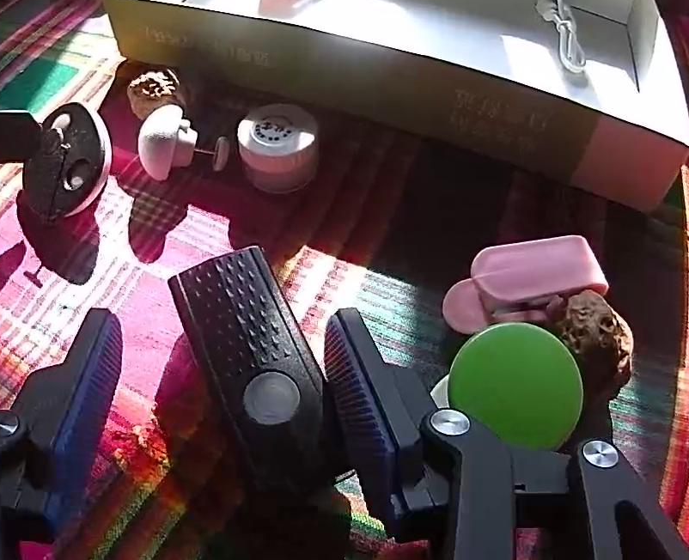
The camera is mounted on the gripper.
Q: Find the depth of the green disc.
A: It's about 114 millimeters away.
Q: Can you see the pink case?
A: yes
Q: At which pixel can you see a brown nut, and how far away, in millimetres?
A: x=152, y=88, 174 millimeters
